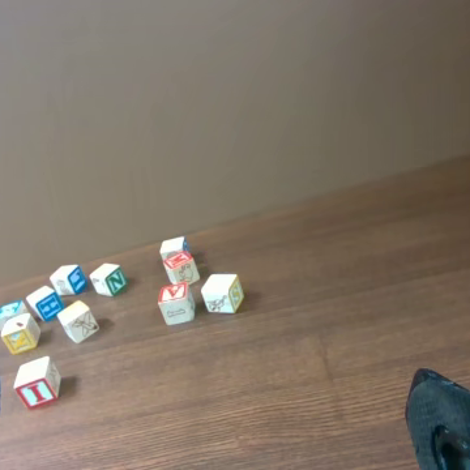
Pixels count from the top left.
(1) To grasp the yellow-faced cube at (20, 332), what opening width is needed, in centimetres? Answer in a sentence.
Solution: The yellow-faced cube at (20, 332) is approximately 4.0 cm in width.
(2) distance camera the yellow-faced cube at (20, 332)
[centimetres] Answer in a sentence.
Solution: In camera coordinates, the yellow-faced cube at (20, 332) has a depth of 47.7 cm.
